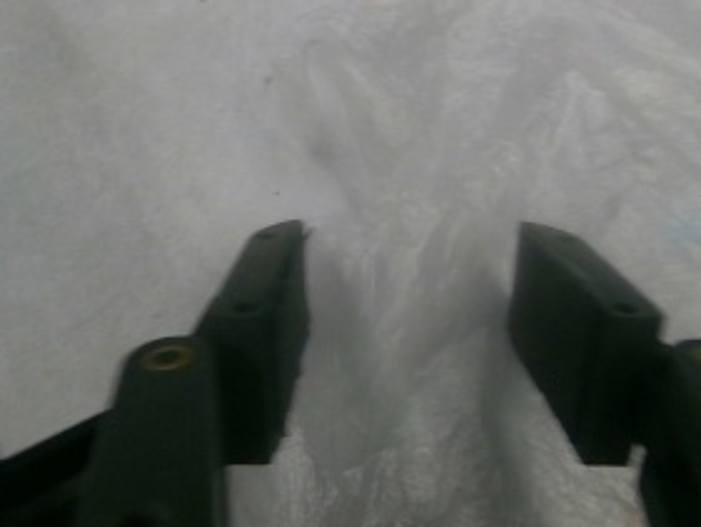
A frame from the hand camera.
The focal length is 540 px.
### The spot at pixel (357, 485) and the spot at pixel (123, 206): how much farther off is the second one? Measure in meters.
About 0.03 m further away.

